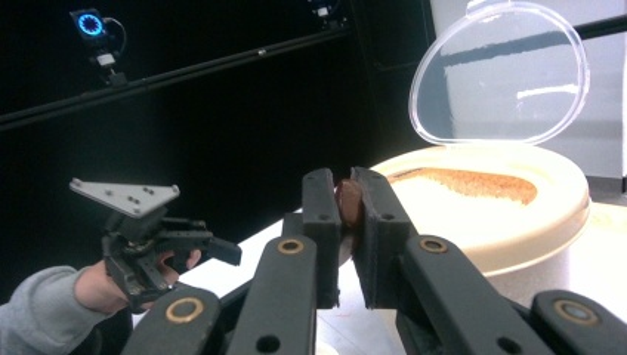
Operator: camera to the spot at (589, 230) distance pls
Robot: That's 38.4 centimetres.
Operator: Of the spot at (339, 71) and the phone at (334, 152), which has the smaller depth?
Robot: I can't answer that: there isn't a phone in the photo.
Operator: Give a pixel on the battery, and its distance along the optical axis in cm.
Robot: No battery in view, so I can't say.
